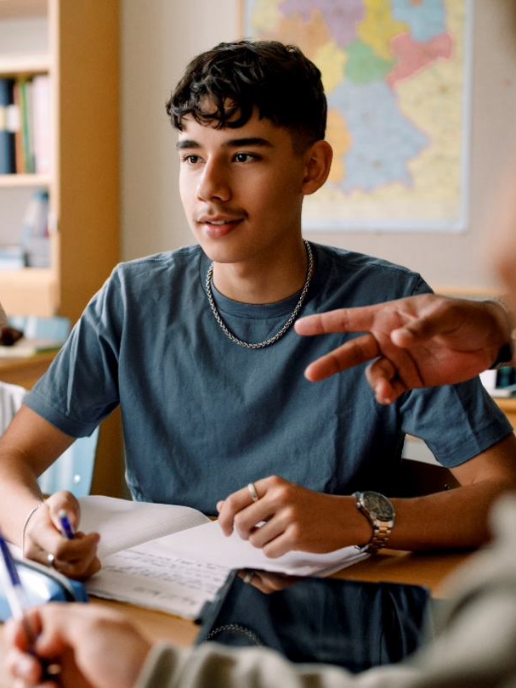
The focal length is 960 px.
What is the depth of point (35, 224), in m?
3.543
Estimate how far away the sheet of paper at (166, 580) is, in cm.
105.4
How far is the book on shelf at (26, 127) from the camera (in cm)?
340.8
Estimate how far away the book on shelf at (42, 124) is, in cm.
336.5
